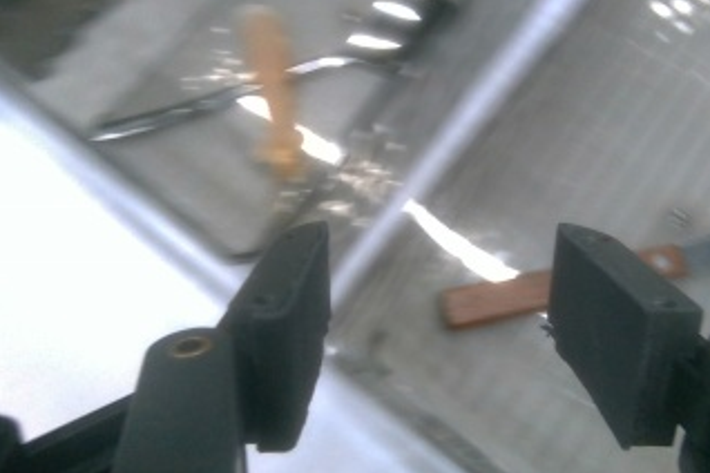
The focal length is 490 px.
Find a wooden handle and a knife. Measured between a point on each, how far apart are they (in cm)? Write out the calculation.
Wooden handle: at (264, 39), depth ≈ 23.4 cm
Knife: at (478, 304), depth ≈ 19.4 cm
Gap in the image plane ≈ 15.6 cm
Depth gap = 23.4 - 19.4 = 4.0 cm
Distance = √(gap in the image plane² + depth gap²) = √(15.6² + 4.0²) = 16.1 cm
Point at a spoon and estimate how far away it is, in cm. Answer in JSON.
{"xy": [382, 41], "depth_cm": 22.9}
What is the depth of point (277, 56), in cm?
23.3
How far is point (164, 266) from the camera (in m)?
0.224
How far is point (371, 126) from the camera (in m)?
0.234
